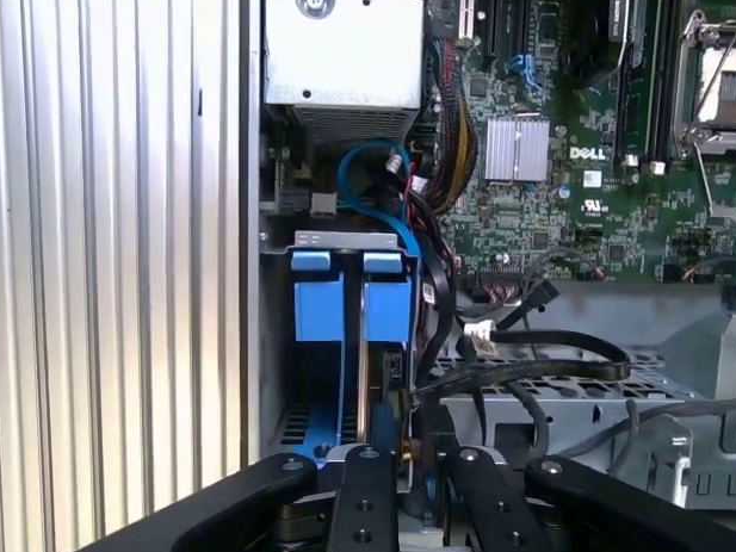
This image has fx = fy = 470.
Question: Give me the range from the camera to point (571, 37).
Answer: Around 306 mm.

Question: For my depth test, please say which of point (248, 434) and point (550, 315) is the farther object.
Answer: Point (550, 315).

Question: Between point (389, 128) and point (648, 324), how much farther out is the latter?
Answer: Around 141 mm.

Question: How far is point (546, 228) from me, looking through this camera?
Answer: Around 341 mm.

Question: Could you check if point (276, 436) is closer to the camera than 150 mm?
Answer: No.

Question: How much distance lies between point (648, 324) and point (276, 436), point to point?
Answer: Around 294 mm.

Question: need distance point (571, 37) to point (550, 315)
Answer: Around 195 mm.

